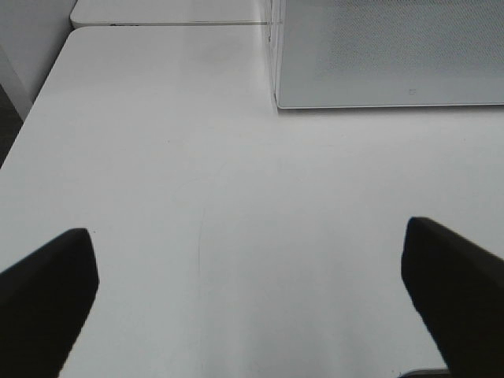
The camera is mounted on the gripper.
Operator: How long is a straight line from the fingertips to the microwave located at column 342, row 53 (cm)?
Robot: 40.3 cm
